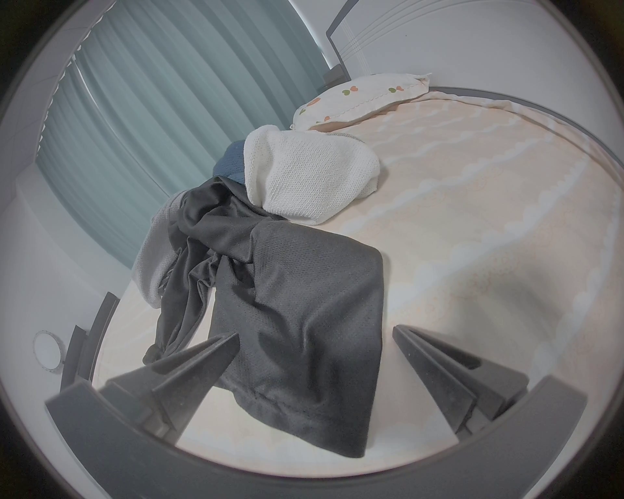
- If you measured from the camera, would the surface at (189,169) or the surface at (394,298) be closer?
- the surface at (394,298)
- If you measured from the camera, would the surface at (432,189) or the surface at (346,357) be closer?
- the surface at (346,357)
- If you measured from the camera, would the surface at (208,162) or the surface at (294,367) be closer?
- the surface at (294,367)
